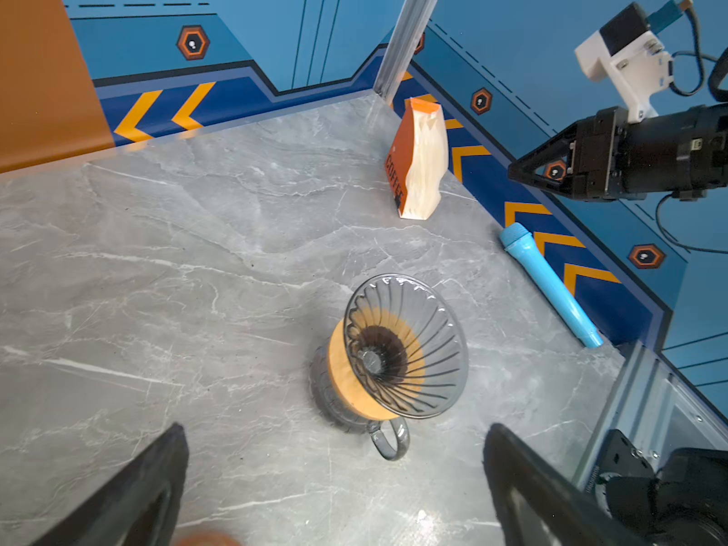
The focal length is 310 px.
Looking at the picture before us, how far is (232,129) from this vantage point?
0.51m

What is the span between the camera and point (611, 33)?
277mm

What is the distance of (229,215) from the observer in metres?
0.43

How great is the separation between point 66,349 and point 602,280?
83.2cm

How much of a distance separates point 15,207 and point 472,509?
2.078 ft

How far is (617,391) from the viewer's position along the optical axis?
54.6 cm

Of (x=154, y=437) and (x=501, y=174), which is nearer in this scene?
(x=154, y=437)

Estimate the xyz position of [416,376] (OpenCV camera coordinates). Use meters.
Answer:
(0.045, 0.086, 0.279)

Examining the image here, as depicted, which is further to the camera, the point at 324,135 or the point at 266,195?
the point at 324,135

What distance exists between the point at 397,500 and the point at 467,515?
0.09 meters

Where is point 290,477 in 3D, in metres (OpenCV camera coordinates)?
(-0.077, 0.199, 0.317)

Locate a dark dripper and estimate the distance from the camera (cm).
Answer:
(398, 349), 30.5 cm

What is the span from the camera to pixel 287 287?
41.1cm

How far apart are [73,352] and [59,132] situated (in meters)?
0.29

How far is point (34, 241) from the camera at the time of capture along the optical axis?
32.0 centimetres

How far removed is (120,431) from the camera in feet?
0.92

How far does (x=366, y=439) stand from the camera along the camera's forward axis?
36.2 centimetres

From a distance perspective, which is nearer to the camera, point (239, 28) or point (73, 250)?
point (73, 250)
